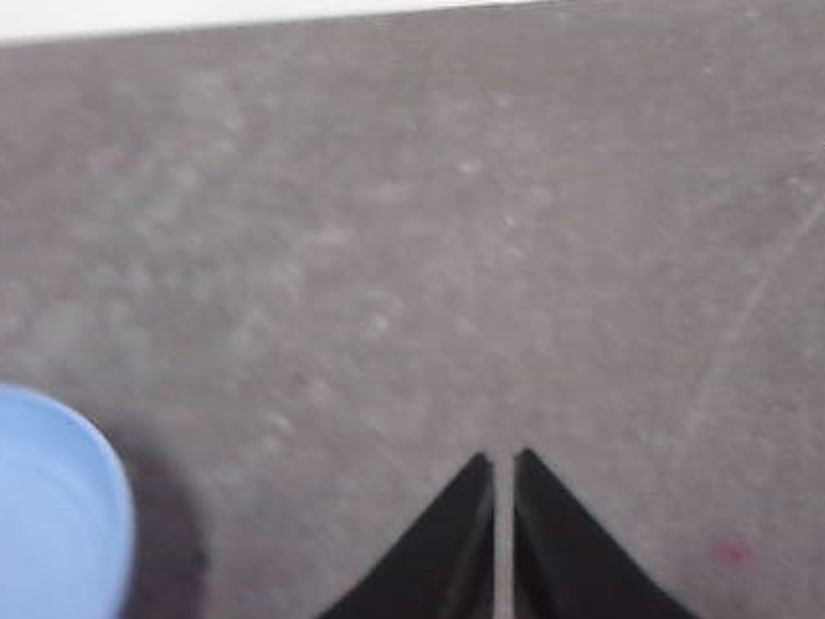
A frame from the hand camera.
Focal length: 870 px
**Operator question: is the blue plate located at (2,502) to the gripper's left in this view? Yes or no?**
yes

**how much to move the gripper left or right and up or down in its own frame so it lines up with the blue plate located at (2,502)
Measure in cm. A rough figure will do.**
left 16, down 10

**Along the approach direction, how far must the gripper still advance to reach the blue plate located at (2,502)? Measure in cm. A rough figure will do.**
13

